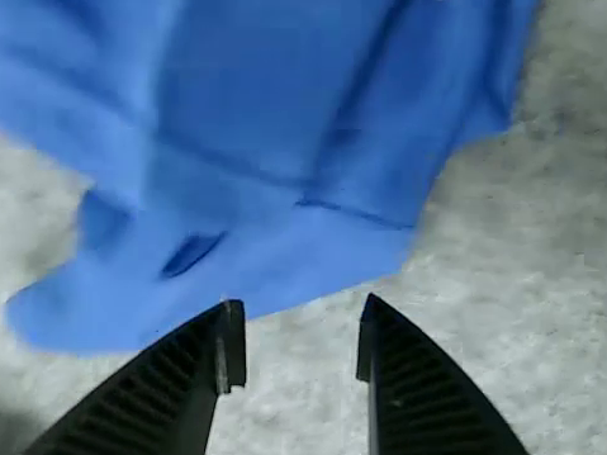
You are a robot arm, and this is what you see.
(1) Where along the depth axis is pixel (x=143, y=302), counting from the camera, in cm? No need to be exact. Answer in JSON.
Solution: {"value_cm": 21}
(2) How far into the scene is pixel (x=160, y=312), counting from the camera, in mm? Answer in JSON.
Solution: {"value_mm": 208}
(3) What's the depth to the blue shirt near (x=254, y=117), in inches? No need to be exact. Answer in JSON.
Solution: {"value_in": 7}
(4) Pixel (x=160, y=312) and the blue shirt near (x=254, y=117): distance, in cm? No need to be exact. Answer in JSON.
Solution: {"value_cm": 8}
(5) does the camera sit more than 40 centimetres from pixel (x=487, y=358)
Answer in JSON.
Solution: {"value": false}
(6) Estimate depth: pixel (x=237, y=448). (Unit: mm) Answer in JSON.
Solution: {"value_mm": 217}
